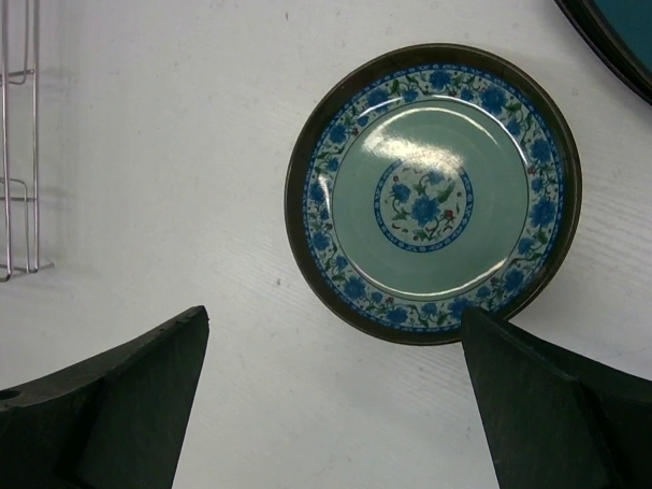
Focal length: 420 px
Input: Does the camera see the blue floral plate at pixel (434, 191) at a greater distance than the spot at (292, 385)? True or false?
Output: false
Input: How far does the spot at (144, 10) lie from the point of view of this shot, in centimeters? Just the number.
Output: 34.7
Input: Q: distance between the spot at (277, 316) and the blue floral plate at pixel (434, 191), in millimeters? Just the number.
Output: 144
